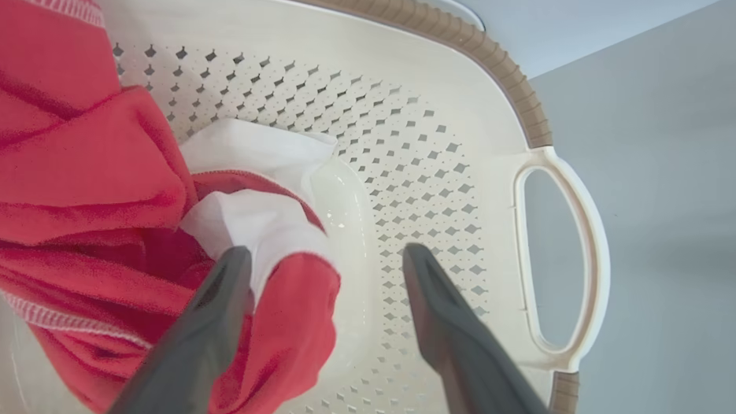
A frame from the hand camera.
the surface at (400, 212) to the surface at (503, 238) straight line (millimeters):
81
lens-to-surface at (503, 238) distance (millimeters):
235
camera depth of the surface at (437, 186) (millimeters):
263
